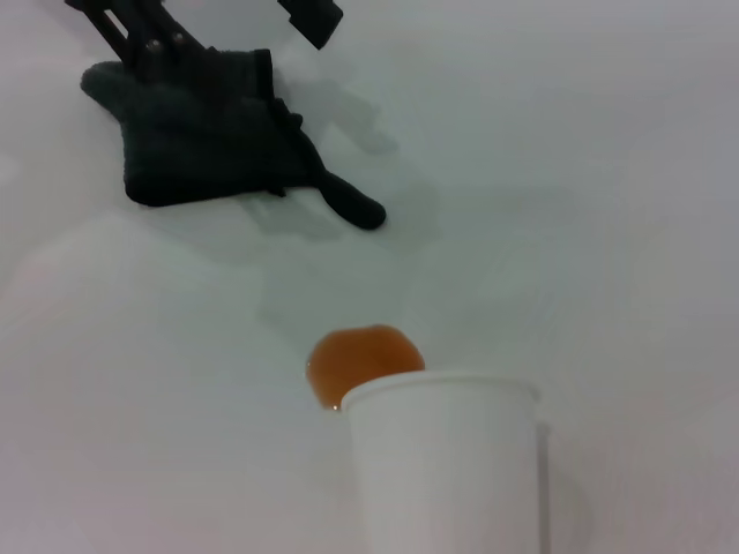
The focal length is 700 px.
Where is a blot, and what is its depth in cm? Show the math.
Position in the image: (365, 360)
Endpoints: (309, 382), (406, 337)
Span in pixels = √((406 - 309)² + (382 - 337)²) = 107 px
Actual span ≈ 4.7 cm
Distance from the camera = focal length × actual span / span in pixels = 700 × 4.7 / 107 = 30.7 cm
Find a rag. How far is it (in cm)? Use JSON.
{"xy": [203, 139], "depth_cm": 34.5}
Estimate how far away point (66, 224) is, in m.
0.342
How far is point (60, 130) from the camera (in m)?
0.373
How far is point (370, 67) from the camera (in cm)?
39.6
